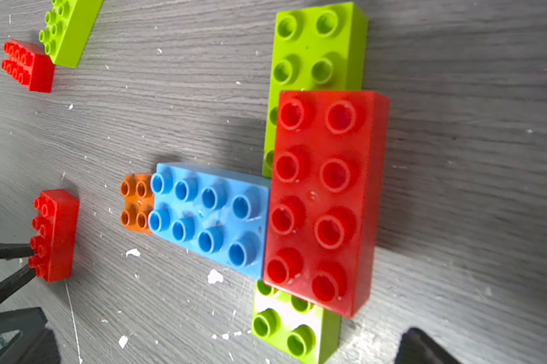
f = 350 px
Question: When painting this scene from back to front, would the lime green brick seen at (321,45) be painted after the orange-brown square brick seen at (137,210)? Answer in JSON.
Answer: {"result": "yes"}

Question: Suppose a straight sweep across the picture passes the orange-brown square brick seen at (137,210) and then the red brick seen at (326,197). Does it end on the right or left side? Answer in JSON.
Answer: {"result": "right"}

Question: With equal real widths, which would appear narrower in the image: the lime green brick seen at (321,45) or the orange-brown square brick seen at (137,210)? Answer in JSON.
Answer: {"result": "the orange-brown square brick"}

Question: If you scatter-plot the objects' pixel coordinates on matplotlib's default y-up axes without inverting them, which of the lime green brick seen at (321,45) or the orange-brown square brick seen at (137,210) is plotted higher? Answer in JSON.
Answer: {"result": "the orange-brown square brick"}

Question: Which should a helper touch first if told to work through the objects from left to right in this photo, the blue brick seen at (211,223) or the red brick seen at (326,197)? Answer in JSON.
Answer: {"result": "the blue brick"}

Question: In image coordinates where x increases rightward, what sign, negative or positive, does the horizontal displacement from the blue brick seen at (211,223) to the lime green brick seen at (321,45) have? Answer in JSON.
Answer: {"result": "positive"}

